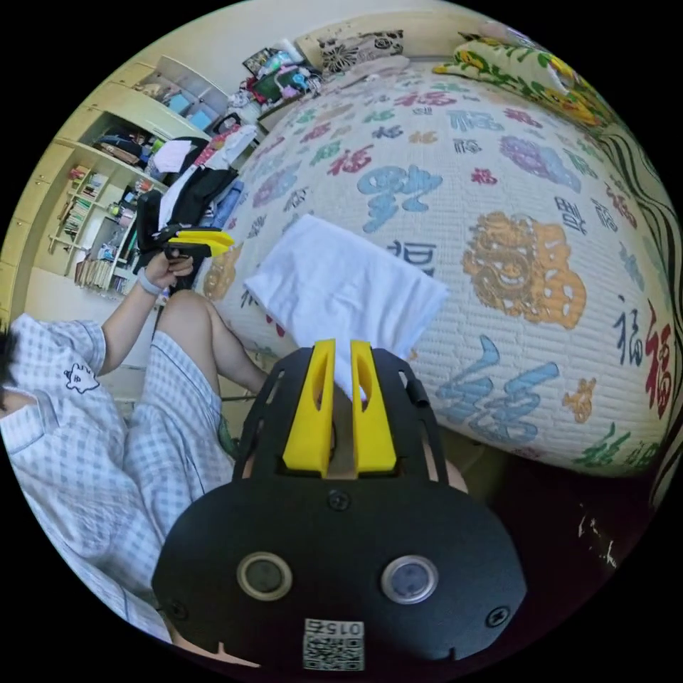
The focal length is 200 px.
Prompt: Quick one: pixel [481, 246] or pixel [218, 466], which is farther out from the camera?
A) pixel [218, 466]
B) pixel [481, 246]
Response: A)

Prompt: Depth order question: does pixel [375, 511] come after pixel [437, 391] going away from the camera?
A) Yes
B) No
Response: B)

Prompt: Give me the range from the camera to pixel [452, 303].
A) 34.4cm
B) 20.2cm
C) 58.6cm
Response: B)

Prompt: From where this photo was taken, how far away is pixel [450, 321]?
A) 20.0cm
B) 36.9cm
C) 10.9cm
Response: A)

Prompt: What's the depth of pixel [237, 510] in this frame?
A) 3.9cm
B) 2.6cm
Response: A)

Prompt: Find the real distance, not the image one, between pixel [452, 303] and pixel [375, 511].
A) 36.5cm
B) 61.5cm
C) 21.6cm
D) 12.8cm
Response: C)

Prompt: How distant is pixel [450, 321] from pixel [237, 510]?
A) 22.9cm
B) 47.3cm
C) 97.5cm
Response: A)

